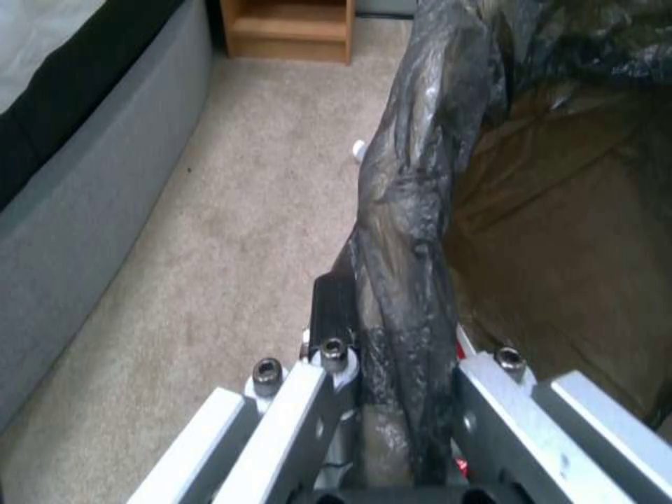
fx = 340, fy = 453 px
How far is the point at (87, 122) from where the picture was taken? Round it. 58 centimetres
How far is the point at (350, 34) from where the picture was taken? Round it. 104 centimetres
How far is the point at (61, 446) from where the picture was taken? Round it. 50 centimetres
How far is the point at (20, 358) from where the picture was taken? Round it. 49 centimetres
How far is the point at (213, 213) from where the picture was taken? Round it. 74 centimetres
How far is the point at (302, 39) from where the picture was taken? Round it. 107 centimetres
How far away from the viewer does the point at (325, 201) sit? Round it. 76 centimetres
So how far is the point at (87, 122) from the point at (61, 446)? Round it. 39 centimetres
